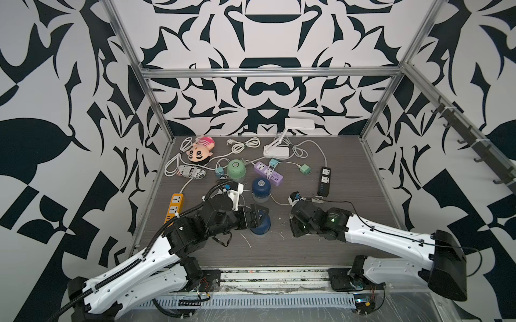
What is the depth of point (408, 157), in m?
0.902
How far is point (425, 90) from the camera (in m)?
0.781
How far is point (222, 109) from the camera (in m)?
1.117
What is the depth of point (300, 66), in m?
0.940
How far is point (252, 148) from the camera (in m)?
1.159
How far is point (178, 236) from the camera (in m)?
0.481
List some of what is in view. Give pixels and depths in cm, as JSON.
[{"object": "purple power strip", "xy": [272, 175], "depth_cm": 101.3}, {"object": "teal charger plug", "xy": [219, 170], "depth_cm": 102.5}, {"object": "coiled white power cable", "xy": [253, 142], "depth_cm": 115.6}, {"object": "cartoon head toy", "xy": [202, 149], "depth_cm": 105.0}, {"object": "white desk lamp", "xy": [272, 149], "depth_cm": 110.9}]
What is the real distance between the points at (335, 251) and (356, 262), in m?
0.142
